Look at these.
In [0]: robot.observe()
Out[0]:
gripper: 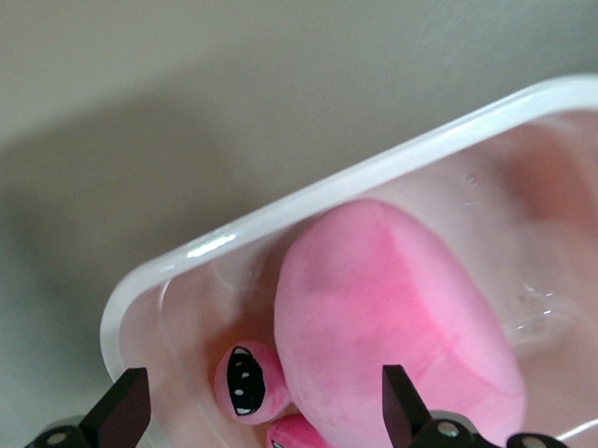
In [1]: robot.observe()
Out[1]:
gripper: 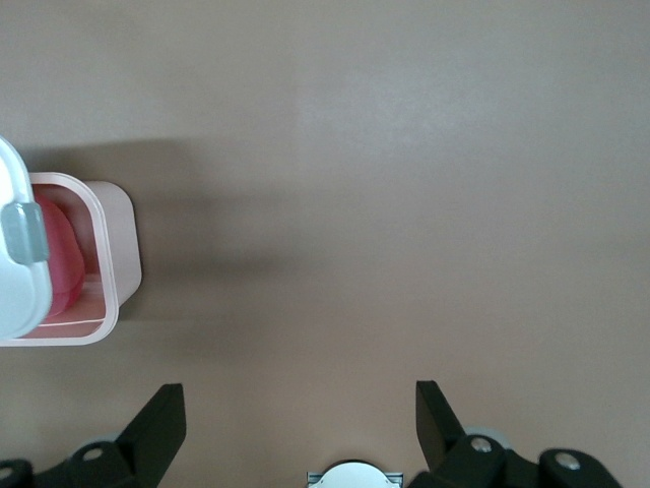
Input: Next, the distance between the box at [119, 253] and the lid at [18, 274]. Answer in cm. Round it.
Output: Approximately 15 centimetres
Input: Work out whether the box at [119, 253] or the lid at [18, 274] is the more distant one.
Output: The box
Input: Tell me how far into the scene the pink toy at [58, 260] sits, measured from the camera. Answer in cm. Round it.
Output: Approximately 55 centimetres
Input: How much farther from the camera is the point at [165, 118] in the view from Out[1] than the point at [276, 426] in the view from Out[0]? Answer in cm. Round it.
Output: 31 centimetres
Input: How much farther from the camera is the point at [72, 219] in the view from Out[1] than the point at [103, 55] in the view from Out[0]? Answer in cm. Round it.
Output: 28 centimetres
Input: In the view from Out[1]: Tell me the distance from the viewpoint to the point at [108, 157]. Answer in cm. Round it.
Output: Approximately 62 centimetres
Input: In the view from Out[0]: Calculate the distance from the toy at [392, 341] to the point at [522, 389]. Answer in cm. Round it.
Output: Approximately 9 centimetres
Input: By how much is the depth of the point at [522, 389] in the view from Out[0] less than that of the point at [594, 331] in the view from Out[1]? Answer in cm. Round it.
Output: 44 centimetres
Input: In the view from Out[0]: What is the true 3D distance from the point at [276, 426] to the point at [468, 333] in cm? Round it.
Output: Approximately 16 centimetres
